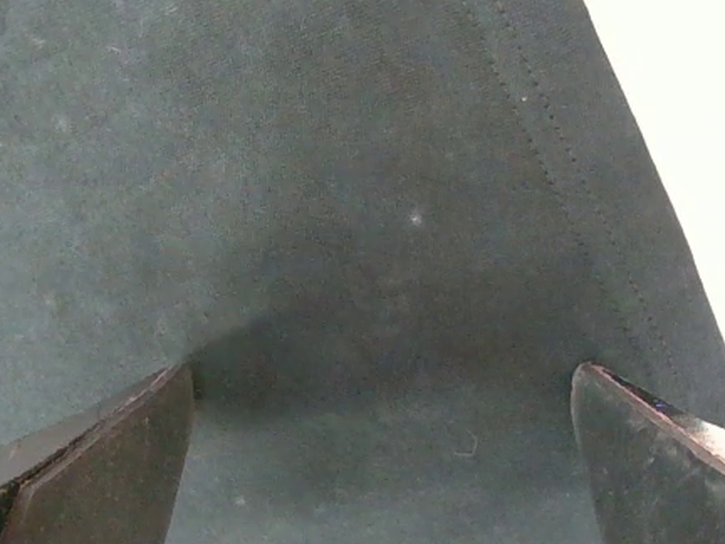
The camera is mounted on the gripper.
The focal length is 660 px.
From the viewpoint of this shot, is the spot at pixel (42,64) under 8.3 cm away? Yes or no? No
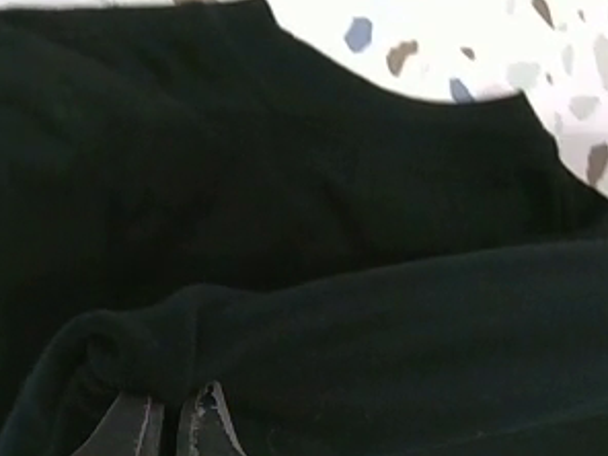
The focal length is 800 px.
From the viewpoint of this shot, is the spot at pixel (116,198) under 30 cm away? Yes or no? Yes
